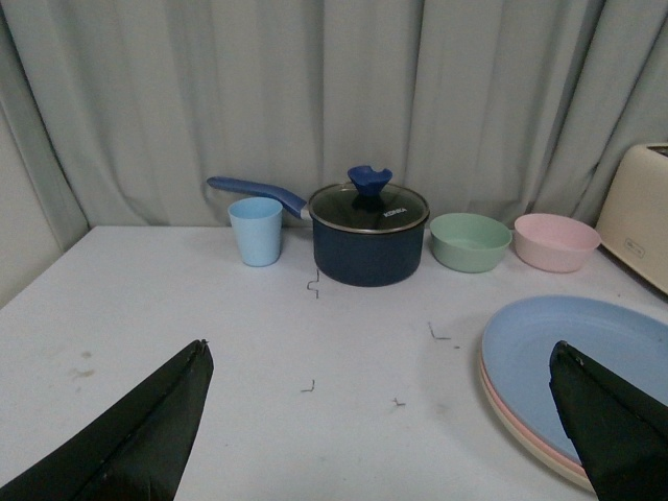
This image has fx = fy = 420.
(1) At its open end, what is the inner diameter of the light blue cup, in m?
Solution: 0.067 m
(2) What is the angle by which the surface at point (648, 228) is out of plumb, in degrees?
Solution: 2 deg
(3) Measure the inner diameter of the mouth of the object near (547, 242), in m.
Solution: 0.104 m
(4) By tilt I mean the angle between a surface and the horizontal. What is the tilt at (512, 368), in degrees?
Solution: 16 deg
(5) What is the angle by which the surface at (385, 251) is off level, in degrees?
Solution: 84 deg
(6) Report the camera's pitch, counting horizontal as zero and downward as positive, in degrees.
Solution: 30 deg
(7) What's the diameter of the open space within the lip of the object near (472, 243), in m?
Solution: 0.104 m
